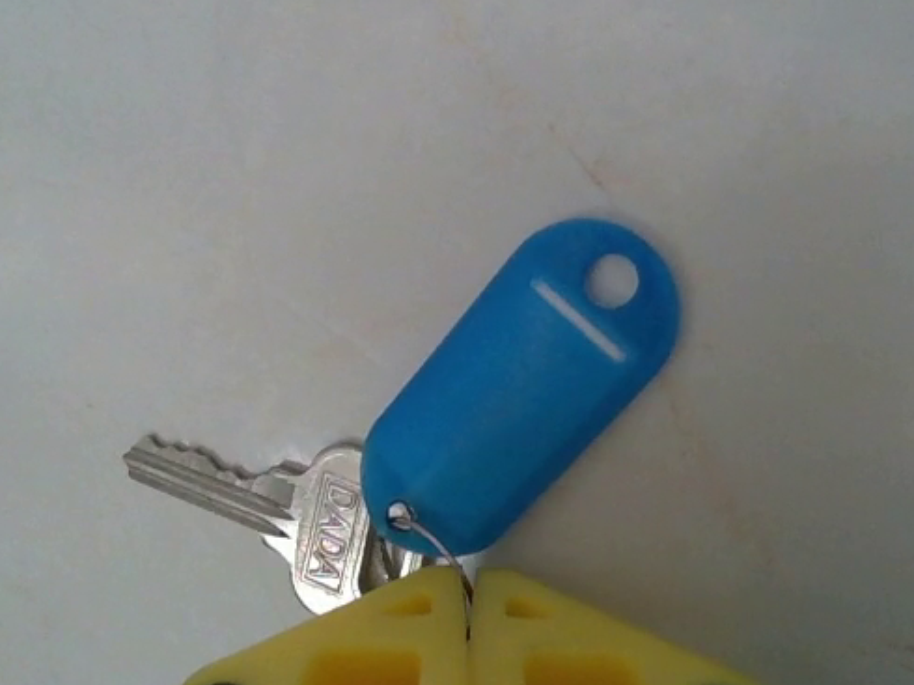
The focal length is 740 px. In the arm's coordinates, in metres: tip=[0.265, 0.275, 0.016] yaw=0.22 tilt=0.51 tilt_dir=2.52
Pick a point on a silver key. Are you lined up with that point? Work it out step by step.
Silver key: pixel (252, 497)
Going straight down, the gripper lands at: (480, 597)
Offset right in the picture ≈ -0.035 m
Offset up in the picture ≈ 0.010 m
Picture right, in the arm's axes = (cos(yaw), sin(yaw)) = (cos(0.22), sin(0.22)) = (0.976, 0.218)
Picture up, in the arm's axes = (-sin(yaw), cos(yaw)) = (-0.218, 0.976)
Move = offset right · picture right + offset up · picture up = -0.035 · (0.976, 0.218) + 0.010 · (-0.218, 0.976) = (-0.036, 0.002) m
Goal = tip + move = (0.265, 0.275) + (-0.036, 0.002) = (0.229, 0.277) m
Distance to move = √((-0.036)² + 0.002²) = 0.036 m
Lined up (within 0.02 m)? 0.036 ≥ 0.02, so no
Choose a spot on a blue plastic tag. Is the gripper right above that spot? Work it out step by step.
Blue plastic tag: pixel (526, 385)
Going straight down, the gripper lands at: (480, 597)
Offset right in the picture ≈ 0.008 m
Offset up in the picture ≈ 0.029 m
Picture right, in the arm's axes = (cos(yaw), sin(yaw)) = (cos(0.22), sin(0.22)) = (0.976, 0.218)
Picture up, in the arm's axes = (-sin(yaw), cos(yaw)) = (-0.218, 0.976)
Move = offset right · picture right + offset up · picture up = 0.008 · (0.976, 0.218) + 0.029 · (-0.218, 0.976) = (0.001, 0.030) m
Goal = tip + move = (0.265, 0.275) + (0.001, 0.030) = (0.266, 0.305) m
Distance to move = √(0.001² + 0.030²) = 0.030 m
Lined up (within 0.02 m)? 0.030 ≥ 0.02, so no
